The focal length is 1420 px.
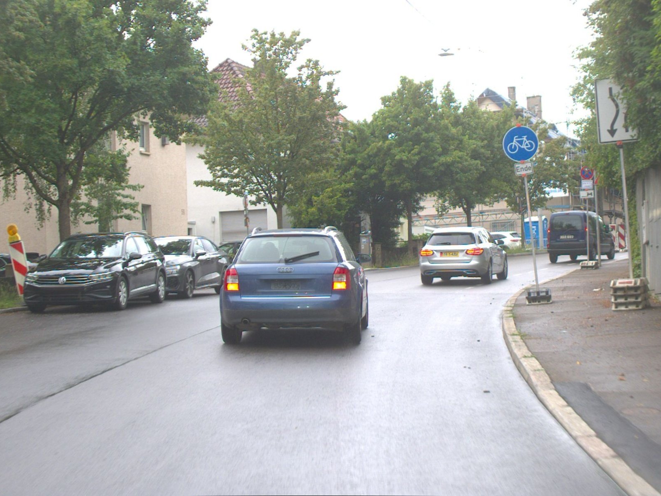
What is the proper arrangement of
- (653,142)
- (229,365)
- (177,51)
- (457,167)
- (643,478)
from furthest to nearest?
(457,167), (177,51), (653,142), (229,365), (643,478)

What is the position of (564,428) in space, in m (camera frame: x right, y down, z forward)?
(1.69, 1.30, 10.28)

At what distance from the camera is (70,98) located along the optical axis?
30420 mm

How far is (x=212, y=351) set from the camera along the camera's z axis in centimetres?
1630

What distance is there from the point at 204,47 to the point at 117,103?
238 centimetres

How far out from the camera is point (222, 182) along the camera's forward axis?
1944 inches

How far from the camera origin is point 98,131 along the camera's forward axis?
111 ft

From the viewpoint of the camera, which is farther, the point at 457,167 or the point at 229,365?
the point at 457,167

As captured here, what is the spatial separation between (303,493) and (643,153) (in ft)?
49.4

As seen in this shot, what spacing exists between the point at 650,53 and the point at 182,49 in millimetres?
17587

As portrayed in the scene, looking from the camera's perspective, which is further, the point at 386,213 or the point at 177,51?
the point at 386,213

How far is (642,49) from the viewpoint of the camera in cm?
1866

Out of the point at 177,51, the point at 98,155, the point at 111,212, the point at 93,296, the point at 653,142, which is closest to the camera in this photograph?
the point at 653,142

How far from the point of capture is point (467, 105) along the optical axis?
65.4m

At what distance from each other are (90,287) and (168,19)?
338 inches

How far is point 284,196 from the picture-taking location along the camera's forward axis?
4831cm

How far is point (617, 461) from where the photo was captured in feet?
28.4

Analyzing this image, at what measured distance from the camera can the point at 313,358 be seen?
15333mm

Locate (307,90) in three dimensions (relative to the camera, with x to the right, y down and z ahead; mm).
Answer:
(-756, -5103, 46222)

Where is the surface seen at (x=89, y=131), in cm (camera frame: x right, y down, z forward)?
(-560, -270, 3280)

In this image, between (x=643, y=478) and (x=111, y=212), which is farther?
(x=111, y=212)

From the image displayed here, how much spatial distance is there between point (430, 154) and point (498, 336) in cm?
3896

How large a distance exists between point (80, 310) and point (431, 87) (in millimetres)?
35001
